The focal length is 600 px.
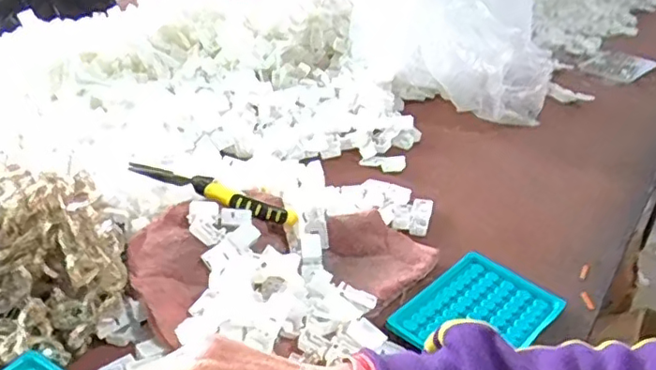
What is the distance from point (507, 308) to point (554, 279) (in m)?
0.075

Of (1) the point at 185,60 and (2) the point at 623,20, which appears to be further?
(2) the point at 623,20

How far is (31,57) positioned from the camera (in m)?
0.796

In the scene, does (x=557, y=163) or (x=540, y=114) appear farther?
(x=540, y=114)

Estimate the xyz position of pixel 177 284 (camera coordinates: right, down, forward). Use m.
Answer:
(-0.121, 0.080, 0.485)

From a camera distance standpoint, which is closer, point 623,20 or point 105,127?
point 105,127

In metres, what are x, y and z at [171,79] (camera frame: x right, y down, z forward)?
(-0.230, -0.155, 0.888)

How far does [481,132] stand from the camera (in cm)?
82.2

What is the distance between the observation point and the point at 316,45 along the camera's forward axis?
0.953 metres

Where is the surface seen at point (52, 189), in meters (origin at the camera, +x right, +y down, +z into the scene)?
(-0.219, 0.003, 0.477)

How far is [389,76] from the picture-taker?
86.9 centimetres

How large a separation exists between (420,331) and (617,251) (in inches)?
9.76

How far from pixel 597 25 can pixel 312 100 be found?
0.669 m

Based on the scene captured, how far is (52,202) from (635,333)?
125.7 centimetres

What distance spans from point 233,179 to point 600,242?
37.8 centimetres

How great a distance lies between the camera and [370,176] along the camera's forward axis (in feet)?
2.322

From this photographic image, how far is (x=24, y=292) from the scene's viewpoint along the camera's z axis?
0.452m

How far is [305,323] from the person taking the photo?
46.9 cm

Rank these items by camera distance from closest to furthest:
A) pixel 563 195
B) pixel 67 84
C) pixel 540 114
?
1. pixel 563 195
2. pixel 67 84
3. pixel 540 114

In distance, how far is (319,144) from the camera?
758 millimetres

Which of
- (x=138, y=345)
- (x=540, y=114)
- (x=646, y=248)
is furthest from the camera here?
(x=646, y=248)

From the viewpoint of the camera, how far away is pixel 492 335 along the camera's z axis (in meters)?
0.327

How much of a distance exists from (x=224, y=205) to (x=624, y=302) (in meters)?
1.095
